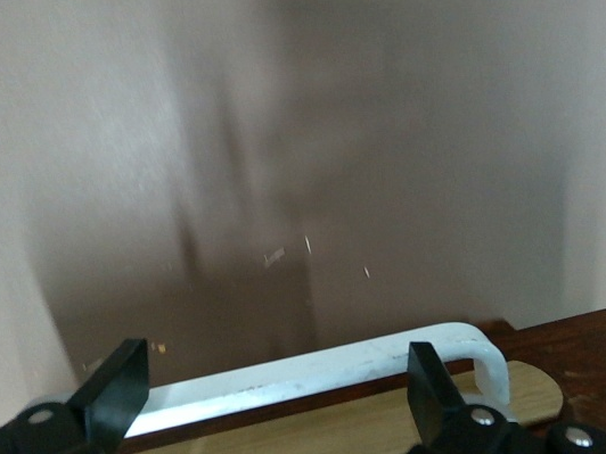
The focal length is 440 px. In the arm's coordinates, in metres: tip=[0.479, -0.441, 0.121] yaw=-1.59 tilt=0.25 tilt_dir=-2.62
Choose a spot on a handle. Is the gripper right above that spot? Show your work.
Handle: at (395, 357)
Where the gripper would land: (265, 222)
Error right in the image ≈ 0.045 m
Error up in the image ≈ -0.006 m
Image right, in the arm's axes = (cos(yaw), sin(yaw)) = (cos(-1.59), sin(-1.59)) = (-0.019, -1.000)
Image up, in the arm's axes = (-sin(yaw), cos(yaw)) = (1.000, -0.019)
Move = error right * image right + error up * image up = 0.045 * (-0.019, -1.000) + (-0.006) * (1.000, -0.019) = (-0.007, -0.045) m
Goal = tip + move = (0.479, -0.441) + (-0.007, -0.045) = (0.472, -0.486) m
Distance to move = sqrt((-0.007)^2 + (-0.045)^2) = 0.046 m
Lined up (within 0.02 m)? 0.046 >= 0.02, so no
